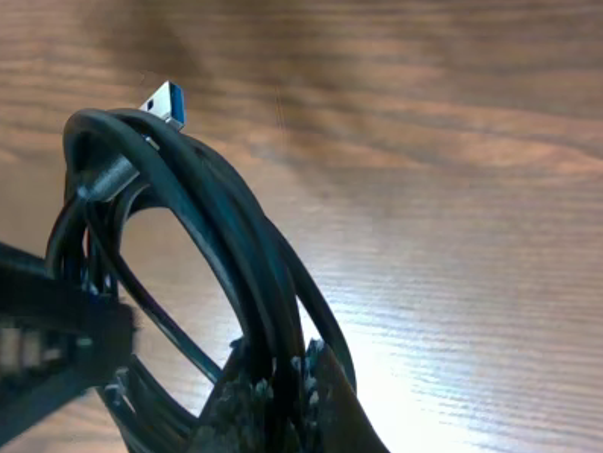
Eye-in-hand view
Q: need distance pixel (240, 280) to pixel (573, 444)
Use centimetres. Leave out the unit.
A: 24.8
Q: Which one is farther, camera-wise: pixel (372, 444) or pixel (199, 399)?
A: pixel (199, 399)
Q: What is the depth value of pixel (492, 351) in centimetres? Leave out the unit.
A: 27.0
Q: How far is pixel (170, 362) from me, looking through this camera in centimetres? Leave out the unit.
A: 31.0
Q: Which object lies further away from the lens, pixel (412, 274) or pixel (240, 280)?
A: pixel (412, 274)
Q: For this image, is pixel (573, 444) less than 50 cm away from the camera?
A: yep
